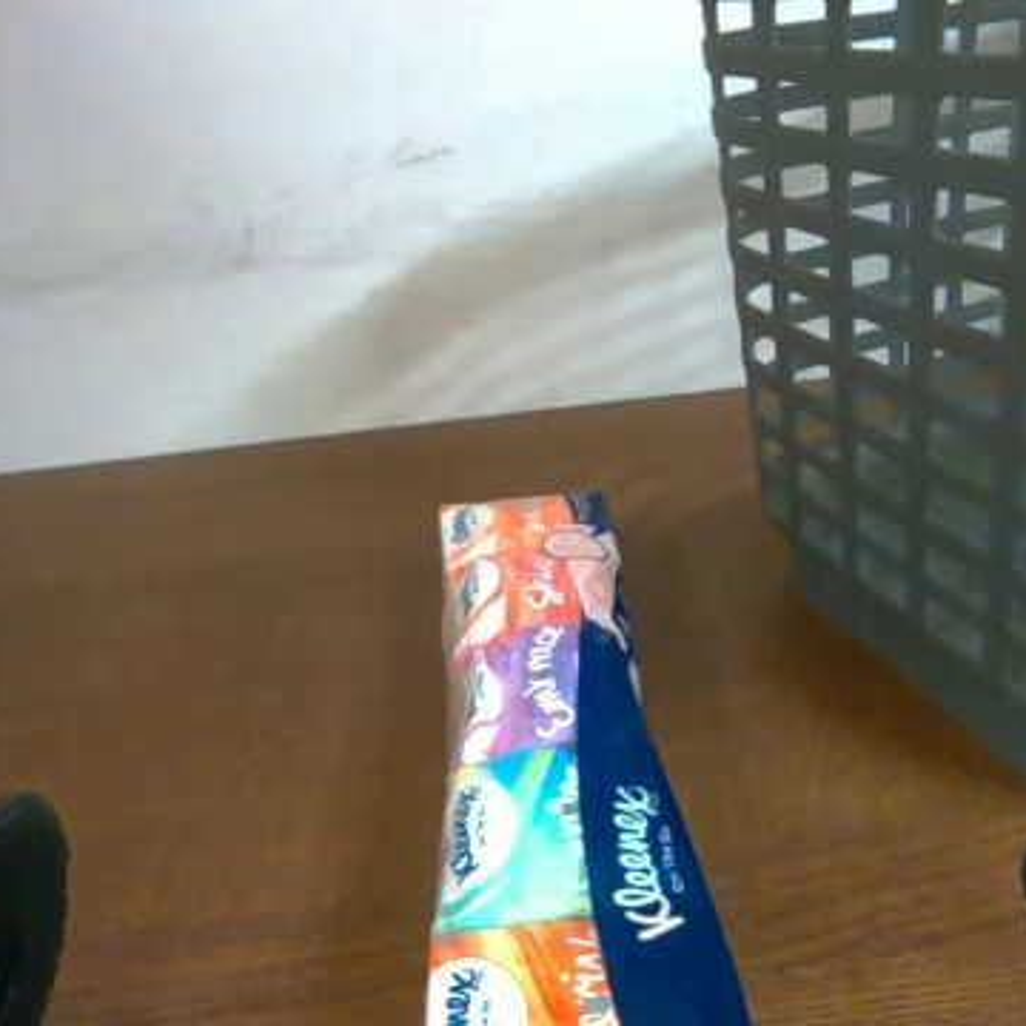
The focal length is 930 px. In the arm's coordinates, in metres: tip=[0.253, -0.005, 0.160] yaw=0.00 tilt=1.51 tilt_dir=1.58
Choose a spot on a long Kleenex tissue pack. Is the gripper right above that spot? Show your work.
Long Kleenex tissue pack: pixel (565, 770)
Where the gripper would land: below the picture
Offset right in the picture ≈ -0.013 m
Offset up in the picture ≈ 0.124 m
Picture right, in the arm's axes = (cos(yaw), sin(yaw)) = (cos(0.00), sin(0.00)) = (1.000, 0.000)
Picture up, in the arm's axes = (-sin(yaw), cos(yaw)) = (0.000, 1.000)
Move = offset right × picture right + offset up × picture up = -0.013 × (1.000, 0.000) + 0.124 × (0.000, 1.000) = (-0.013, 0.124) m
New position = tip + move = (0.253, -0.005) + (-0.013, 0.124) = (0.240, 0.119) m
Distance to move = √((-0.013)² + 0.124²) = 0.125 m
Lined up (within 0.02 m)? 0.125 ≥ 0.02, so no
